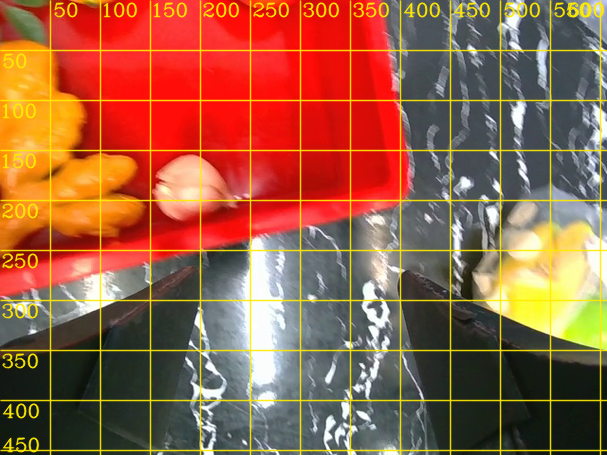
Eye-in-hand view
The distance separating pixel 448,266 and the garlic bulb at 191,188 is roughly 256mm.
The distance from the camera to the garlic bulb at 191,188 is 244mm.
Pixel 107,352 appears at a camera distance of 79mm.
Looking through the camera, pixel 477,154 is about 370mm away.
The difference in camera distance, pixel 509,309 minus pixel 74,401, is 264mm.
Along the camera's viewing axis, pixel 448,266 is 365mm out.
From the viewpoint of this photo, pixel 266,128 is 296mm away.
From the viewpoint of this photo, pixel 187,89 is 276mm away.
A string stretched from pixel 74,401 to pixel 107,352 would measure 12mm.
